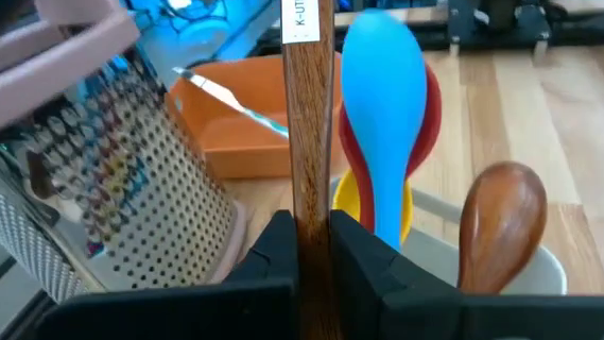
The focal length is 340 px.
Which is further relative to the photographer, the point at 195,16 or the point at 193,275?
the point at 195,16

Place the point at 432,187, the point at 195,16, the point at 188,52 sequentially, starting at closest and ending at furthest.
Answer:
1. the point at 432,187
2. the point at 188,52
3. the point at 195,16

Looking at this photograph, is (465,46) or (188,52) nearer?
(465,46)

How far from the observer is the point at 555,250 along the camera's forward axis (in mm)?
262

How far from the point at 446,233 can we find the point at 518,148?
0.445 ft

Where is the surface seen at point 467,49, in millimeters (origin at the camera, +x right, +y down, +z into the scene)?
(240, -175, 501)

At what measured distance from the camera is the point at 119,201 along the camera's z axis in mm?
190

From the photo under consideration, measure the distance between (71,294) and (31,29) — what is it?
165mm

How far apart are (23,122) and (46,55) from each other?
0.032 meters

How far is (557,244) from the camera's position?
0.265 m

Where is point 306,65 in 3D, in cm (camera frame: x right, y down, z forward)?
(0.1, -2.7, 9.0)

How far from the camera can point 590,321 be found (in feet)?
0.122

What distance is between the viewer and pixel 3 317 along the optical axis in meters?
0.271

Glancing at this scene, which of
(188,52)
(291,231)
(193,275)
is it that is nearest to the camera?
(291,231)

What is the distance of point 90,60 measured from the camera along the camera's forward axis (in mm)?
166

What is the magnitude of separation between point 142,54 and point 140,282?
0.139 m

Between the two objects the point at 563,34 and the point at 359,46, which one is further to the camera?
the point at 563,34

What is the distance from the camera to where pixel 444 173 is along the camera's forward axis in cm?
33.9

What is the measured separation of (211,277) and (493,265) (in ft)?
0.613

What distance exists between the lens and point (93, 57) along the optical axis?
16.7 centimetres

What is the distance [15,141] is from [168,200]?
0.299ft

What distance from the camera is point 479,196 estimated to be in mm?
187

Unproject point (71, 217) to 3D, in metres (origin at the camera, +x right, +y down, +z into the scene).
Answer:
(-0.117, 0.024, 0.170)
